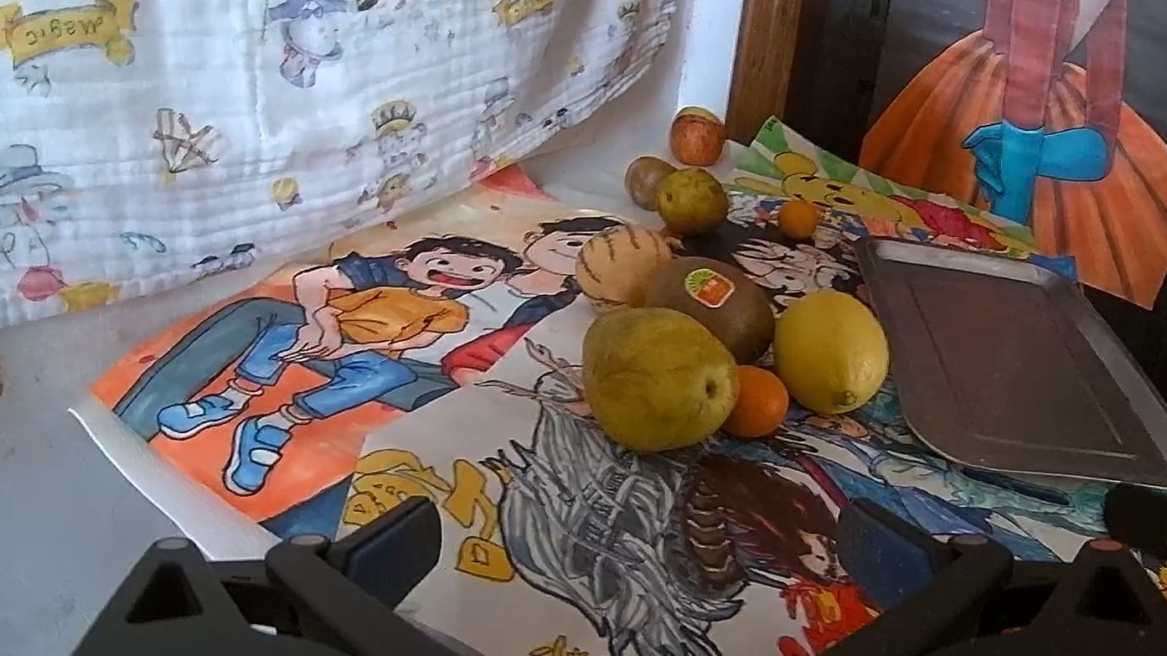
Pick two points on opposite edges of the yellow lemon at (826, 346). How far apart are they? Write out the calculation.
Physical size ≈ 5.5 cm
Edges: (795, 302), (865, 401)
Size in pixels = sqrt((865 - 795)^2 + (401 - 302)^2) = 121 px
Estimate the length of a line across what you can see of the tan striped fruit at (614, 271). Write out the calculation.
Physical size ≈ 4.8 cm
Edges: (592, 303), (645, 227)
Size in pixels = sqrt((645 - 592)^2 + (303 - 227)^2) = 93 px
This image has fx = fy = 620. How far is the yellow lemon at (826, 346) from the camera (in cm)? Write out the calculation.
Depth = focal length * physical size / size in pixels = 620 * 5.5 / 121 = 28.2 cm
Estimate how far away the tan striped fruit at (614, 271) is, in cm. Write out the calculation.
Depth = focal length * physical size / size in pixels = 620 * 4.8 / 93 = 32.0 cm
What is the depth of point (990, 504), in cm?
23.3
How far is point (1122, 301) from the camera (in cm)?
81.4
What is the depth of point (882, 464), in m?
0.249
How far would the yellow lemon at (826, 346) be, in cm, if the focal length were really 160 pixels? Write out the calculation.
Depth = focal length * physical size / size in pixels = 160 * 5.5 / 121 = 7.3 cm
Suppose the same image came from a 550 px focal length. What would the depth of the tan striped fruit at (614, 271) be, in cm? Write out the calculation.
Depth = focal length * physical size / size in pixels = 550 * 4.8 / 93 = 28.4 cm
